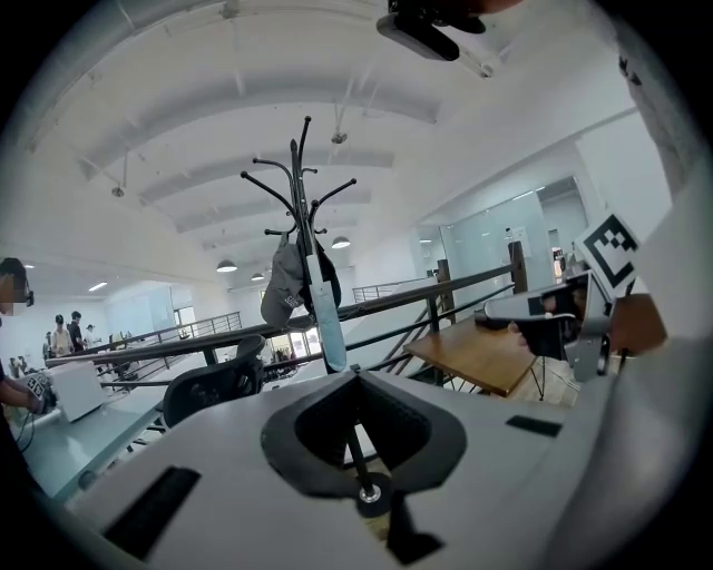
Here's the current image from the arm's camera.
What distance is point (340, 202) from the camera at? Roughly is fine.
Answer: 4.4 metres.
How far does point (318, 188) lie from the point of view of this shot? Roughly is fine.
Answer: 3.7 metres.
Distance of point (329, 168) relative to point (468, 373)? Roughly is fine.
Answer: 4.1 metres.
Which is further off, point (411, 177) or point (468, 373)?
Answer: Point (411, 177).
